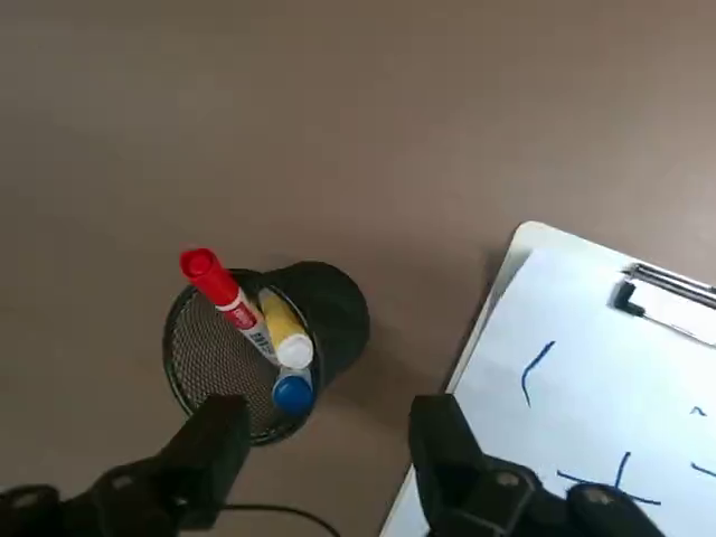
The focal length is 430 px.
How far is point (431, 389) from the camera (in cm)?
28.6
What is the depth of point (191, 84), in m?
0.315
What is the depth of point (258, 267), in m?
0.314
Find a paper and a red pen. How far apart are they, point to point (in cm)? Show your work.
Paper: pixel (577, 391), depth ≈ 25.8 cm
Red pen: pixel (203, 267), depth ≈ 18.0 cm
Gap across the image ≈ 20.9 cm
Depth gap = 25.8 - 18.0 = 7.8 cm
Distance = sqrt(gap across the image^2 + depth gap^2) = sqrt(20.9^2 + 7.8^2) = 22.3 cm
